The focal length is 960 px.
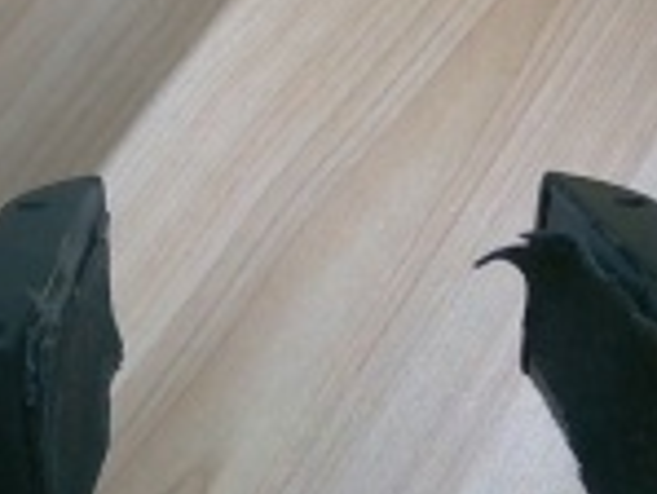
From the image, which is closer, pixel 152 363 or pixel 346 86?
pixel 152 363

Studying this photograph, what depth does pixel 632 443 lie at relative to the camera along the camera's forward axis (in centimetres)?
8.7

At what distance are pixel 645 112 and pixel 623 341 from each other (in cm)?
14.1

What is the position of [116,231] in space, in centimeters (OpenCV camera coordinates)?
(-4.2, -0.3, 18.6)

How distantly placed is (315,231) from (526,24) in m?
0.070

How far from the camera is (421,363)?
0.623 feet

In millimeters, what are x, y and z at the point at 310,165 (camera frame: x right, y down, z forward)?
(-4, -17, 198)

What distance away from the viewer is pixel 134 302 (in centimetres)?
18.2

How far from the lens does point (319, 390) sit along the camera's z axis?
7.27 inches

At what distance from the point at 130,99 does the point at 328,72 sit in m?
0.042

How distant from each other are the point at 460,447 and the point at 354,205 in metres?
0.052

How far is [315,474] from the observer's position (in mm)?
180

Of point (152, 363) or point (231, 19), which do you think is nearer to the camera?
point (152, 363)

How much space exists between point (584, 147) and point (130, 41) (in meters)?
0.099

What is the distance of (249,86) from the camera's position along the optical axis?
0.201m

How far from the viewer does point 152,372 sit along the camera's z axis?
17.9cm

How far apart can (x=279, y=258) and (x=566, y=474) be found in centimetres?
7.0

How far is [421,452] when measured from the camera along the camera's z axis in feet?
0.607

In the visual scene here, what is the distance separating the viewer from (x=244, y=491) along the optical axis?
176 millimetres

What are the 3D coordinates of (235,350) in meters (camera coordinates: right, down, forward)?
(-0.018, 0.020, 0.184)
